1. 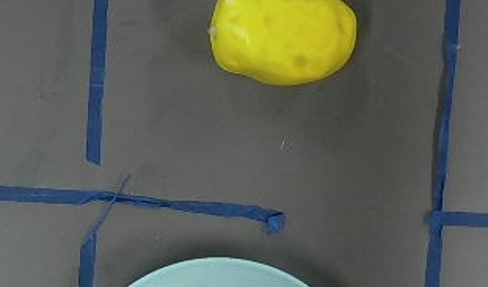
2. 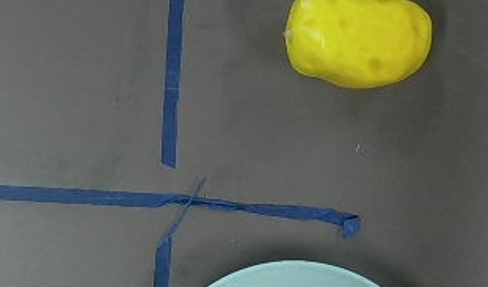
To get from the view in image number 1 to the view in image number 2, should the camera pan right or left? left
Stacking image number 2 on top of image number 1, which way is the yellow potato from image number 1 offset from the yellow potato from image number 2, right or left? left
